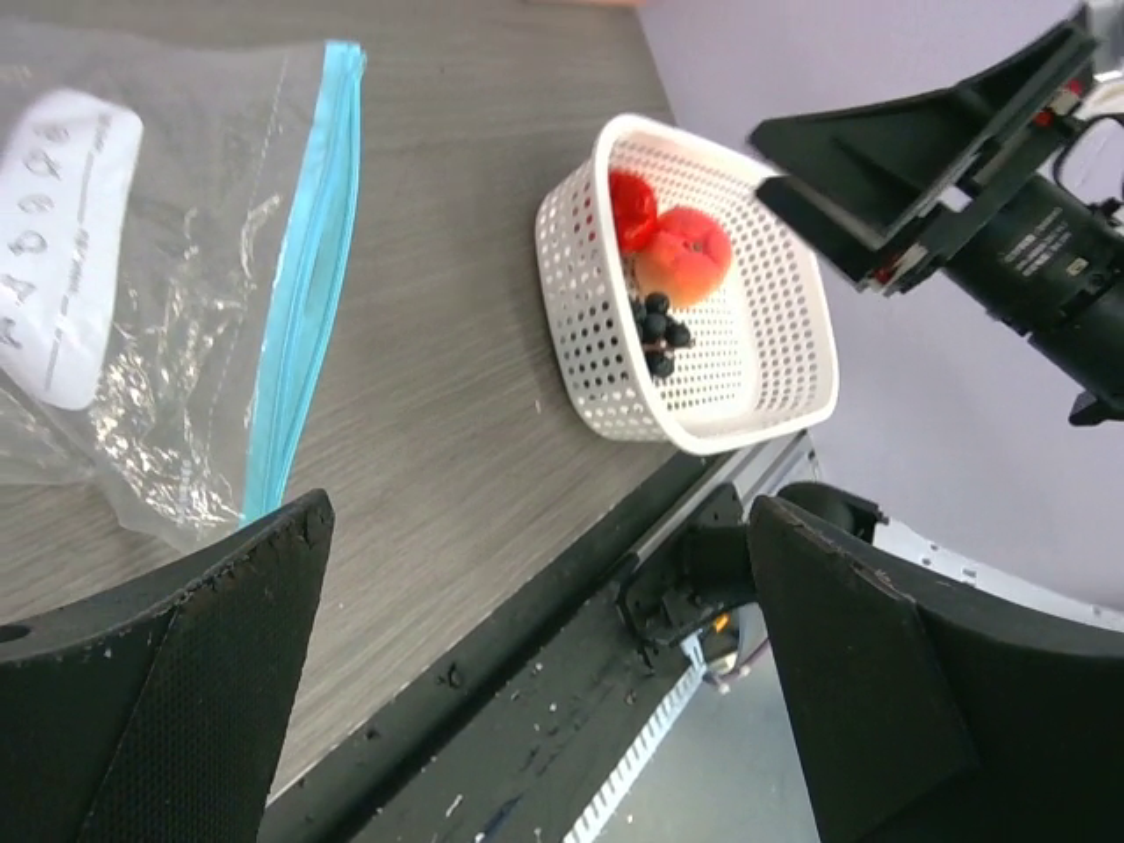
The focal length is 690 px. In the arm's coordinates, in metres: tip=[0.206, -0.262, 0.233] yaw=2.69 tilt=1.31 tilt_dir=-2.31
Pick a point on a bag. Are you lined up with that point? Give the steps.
Bag: pixel (181, 183)
Where the gripper would land if lowered straight down: (177, 575)
Offset right in the picture ≈ -0.049 m
Offset up in the picture ≈ 0.128 m
Picture right, in the arm's axes = (cos(yaw), sin(yaw)) = (cos(2.69), sin(2.69)) = (-0.900, 0.436)
Picture up, in the arm's axes = (-sin(yaw), cos(yaw)) = (-0.436, -0.900)
Move = offset right × picture right + offset up × picture up = -0.049 × (-0.900, 0.436) + 0.128 × (-0.436, -0.900) = (-0.012, -0.137) m
Goal = tip + move = (0.206, -0.262) + (-0.012, -0.137) = (0.194, -0.399) m
Length of the move = √((-0.012)² + (-0.137)²) = 0.138 m
Lined up (within 0.02 m)? 0.138 ≥ 0.02, so no
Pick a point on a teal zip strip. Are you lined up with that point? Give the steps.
Teal zip strip: pixel (322, 218)
Where the gripper would land if lowered straight down: (177, 575)
Offset right in the picture ≈ -0.005 m (as if seen from straight overhead; perspective puts the point's pixel right of the landing spot)
Offset up in the picture ≈ 0.125 m
Picture right, in the arm's axes = (cos(yaw), sin(yaw)) = (cos(2.69), sin(2.69)) = (-0.900, 0.436)
Picture up, in the arm's axes = (-sin(yaw), cos(yaw)) = (-0.436, -0.900)
Move = offset right × picture right + offset up × picture up = -0.005 × (-0.900, 0.436) + 0.125 × (-0.436, -0.900) = (-0.050, -0.115) m
Goal = tip + move = (0.206, -0.262) + (-0.050, -0.115) = (0.156, -0.377) m
Length of the move = √((-0.050)² + (-0.115)²) = 0.125 m
Lined up (within 0.02 m)? 0.125 ≥ 0.02, so no
